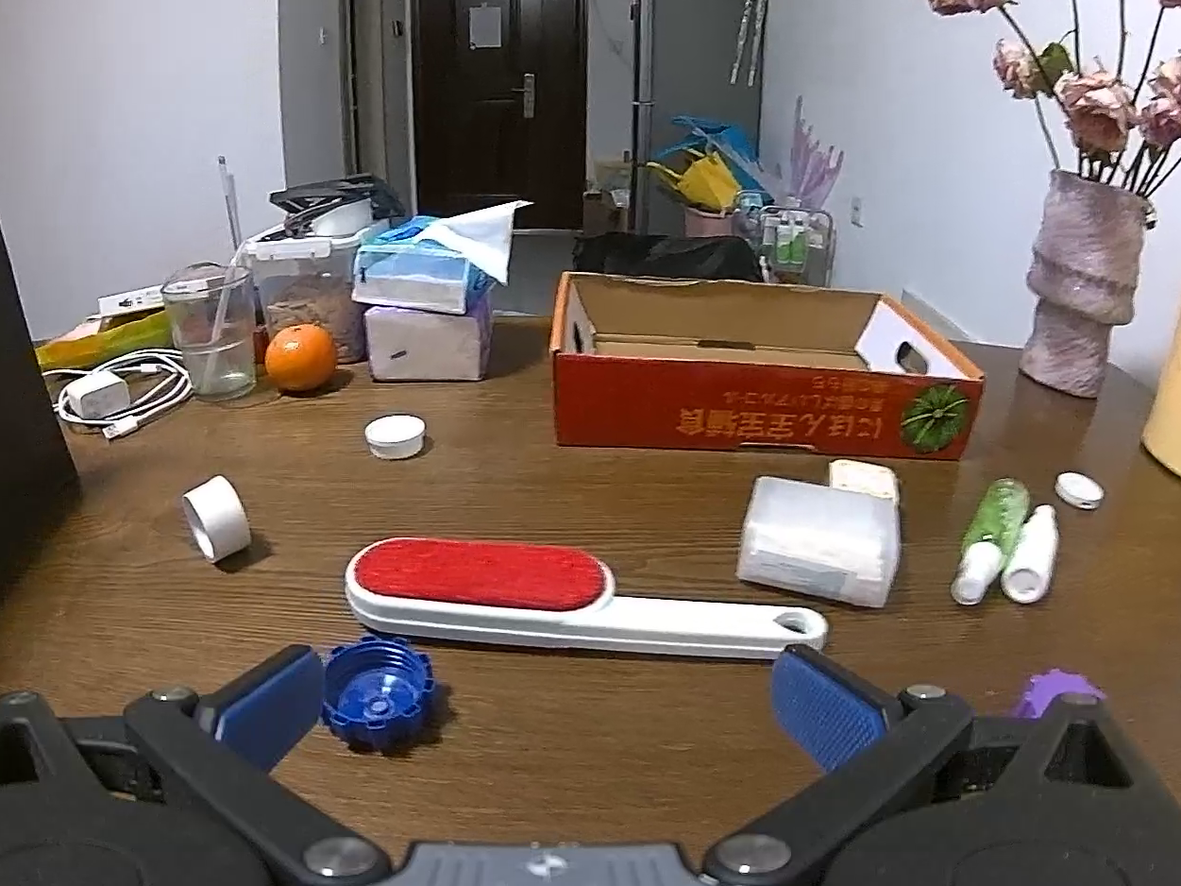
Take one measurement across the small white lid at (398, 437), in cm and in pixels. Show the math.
Actual span: about 4.1 cm
Edges: (365, 437), (424, 437)
Span in the image = 424 - 365 = 59 px
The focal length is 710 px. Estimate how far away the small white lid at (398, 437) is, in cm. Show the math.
Distance from the camera = focal length * actual span / span in the image = 710 * 4.1 / 59 = 49.3 cm
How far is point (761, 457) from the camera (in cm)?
48.7
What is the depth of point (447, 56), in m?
4.072
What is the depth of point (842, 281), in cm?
195.0
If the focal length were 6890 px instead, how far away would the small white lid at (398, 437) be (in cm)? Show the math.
Distance from the camera = focal length * actual span / span in the image = 6890 * 4.1 / 59 = 478.8 cm
